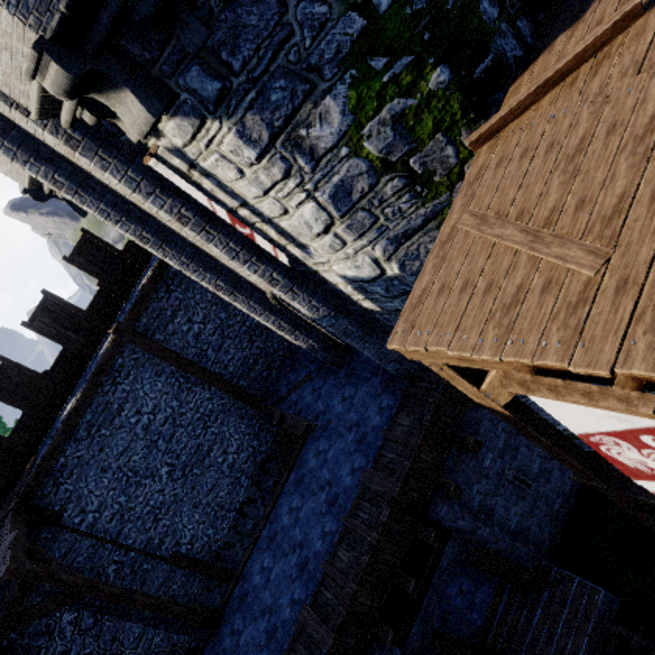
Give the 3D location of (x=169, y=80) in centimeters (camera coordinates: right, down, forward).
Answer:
(-195, -301, 608)

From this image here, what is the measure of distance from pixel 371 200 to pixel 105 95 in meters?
3.71

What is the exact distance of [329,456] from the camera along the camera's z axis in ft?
39.1

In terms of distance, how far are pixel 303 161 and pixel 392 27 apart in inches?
73.4

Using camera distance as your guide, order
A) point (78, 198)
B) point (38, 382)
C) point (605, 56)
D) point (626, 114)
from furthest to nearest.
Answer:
point (38, 382) > point (78, 198) > point (605, 56) > point (626, 114)

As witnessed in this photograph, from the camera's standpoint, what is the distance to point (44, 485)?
41.2 ft

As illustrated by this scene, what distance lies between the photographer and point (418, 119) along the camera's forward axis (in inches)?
262

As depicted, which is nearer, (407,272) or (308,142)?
(308,142)

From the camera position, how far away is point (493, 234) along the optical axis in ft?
17.3

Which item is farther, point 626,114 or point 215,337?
point 215,337

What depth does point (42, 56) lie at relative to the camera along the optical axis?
5.27 m

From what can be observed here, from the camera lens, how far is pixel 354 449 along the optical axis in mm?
11376

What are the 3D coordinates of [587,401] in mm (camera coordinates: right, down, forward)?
(1891, 549, 3765)

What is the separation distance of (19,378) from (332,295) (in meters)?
9.23

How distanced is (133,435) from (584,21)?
43.4 feet

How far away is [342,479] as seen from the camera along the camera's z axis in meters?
11.2

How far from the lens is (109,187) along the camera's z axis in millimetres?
10099

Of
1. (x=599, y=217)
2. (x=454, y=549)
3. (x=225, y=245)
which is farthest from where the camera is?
(x=454, y=549)

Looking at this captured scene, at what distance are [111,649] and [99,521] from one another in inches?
124

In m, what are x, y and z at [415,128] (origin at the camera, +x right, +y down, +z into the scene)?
(1.13, -2.60, 6.73)

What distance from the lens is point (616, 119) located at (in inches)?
191

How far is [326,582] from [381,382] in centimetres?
450

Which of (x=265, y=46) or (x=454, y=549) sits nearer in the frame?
(x=265, y=46)
